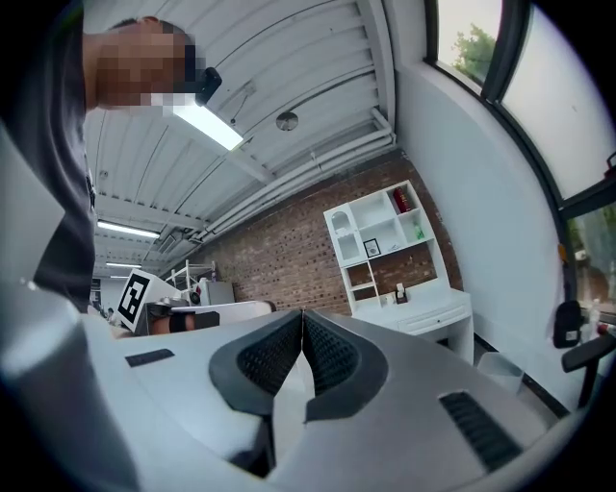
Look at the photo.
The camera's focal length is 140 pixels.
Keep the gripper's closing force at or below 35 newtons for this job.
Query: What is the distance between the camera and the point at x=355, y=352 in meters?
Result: Roughly 0.06 m.
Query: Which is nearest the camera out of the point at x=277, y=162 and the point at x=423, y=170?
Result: The point at x=423, y=170.
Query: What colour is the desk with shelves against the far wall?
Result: White
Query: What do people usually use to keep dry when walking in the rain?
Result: An umbrella or raincoat
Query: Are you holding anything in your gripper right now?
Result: No, my gripper's fingers are closed together and don't appear to be holding anything.
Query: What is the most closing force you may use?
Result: 35 newtons
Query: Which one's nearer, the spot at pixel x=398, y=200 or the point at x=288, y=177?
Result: The spot at pixel x=398, y=200.
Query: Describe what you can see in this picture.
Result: A wide-angle view past the gripper's dark fingertips shows a room with a brick wall, a white desk with shelves, windows on the right and a person on the left.
